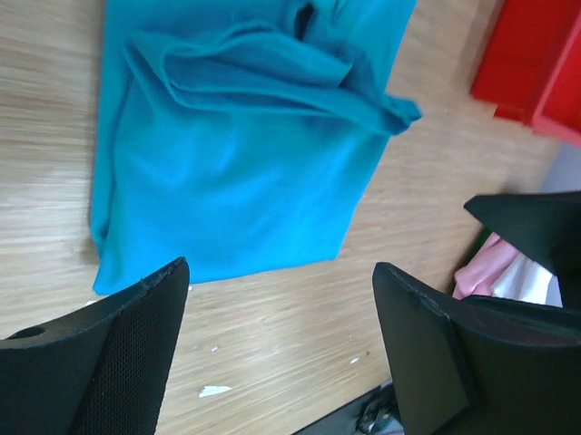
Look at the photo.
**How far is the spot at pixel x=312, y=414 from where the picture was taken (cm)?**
48.8 centimeters

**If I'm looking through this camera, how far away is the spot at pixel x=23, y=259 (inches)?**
7.5 inches

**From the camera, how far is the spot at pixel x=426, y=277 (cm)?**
52.8 centimeters

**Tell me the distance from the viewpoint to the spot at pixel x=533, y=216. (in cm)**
20.6 centimeters

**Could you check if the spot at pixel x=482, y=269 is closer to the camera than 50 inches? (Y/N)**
Y

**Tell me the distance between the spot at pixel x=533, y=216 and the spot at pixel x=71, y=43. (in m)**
0.261 meters

